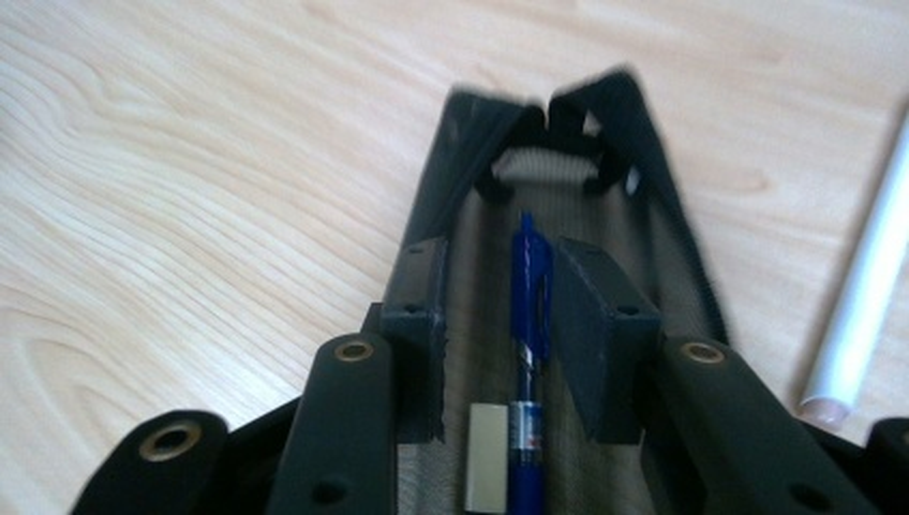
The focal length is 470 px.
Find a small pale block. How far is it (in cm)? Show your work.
Position in the image: (485, 455)
Endpoints: (466, 459), (507, 459)
Size in pixels = 507 - 466 = 41 px
Real size: about 1.3 cm
Distance = focal length * real size / size in pixels = 470 * 1.3 / 41 = 14.9 cm
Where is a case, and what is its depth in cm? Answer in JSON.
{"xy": [462, 162], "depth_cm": 13.6}
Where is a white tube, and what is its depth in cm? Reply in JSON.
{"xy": [869, 280], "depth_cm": 16.7}
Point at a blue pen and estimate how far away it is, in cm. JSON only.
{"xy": [526, 322], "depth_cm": 17.3}
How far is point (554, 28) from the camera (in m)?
0.235
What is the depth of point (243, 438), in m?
0.063
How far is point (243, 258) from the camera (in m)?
0.213
